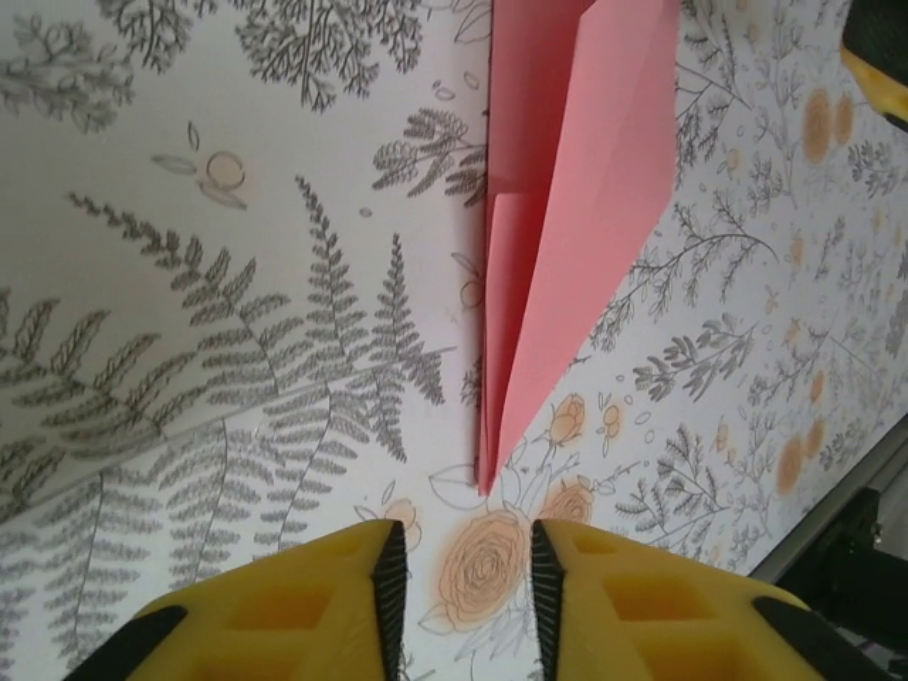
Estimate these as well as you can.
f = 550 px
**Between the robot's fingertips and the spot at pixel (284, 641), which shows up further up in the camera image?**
the robot's fingertips

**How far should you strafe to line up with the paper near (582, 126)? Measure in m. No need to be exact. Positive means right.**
+0.04

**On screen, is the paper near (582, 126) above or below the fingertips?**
above

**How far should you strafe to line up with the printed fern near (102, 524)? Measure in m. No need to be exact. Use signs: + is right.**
-0.07

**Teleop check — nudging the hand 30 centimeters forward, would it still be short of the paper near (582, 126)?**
nope

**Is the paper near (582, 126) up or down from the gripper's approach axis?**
up

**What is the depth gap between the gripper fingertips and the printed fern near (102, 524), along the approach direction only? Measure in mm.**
13

